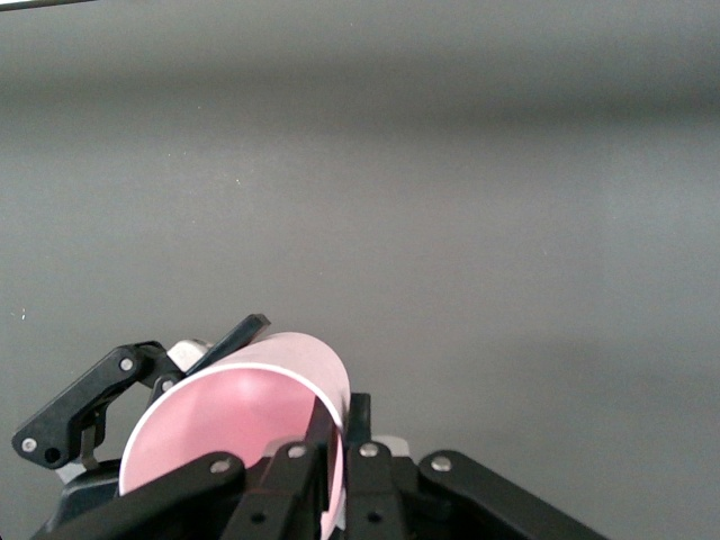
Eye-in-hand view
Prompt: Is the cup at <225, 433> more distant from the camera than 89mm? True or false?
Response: true

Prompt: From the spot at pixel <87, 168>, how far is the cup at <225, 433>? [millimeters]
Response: 548mm

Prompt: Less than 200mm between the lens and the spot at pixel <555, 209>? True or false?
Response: false

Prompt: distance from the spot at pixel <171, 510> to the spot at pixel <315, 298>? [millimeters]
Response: 466mm

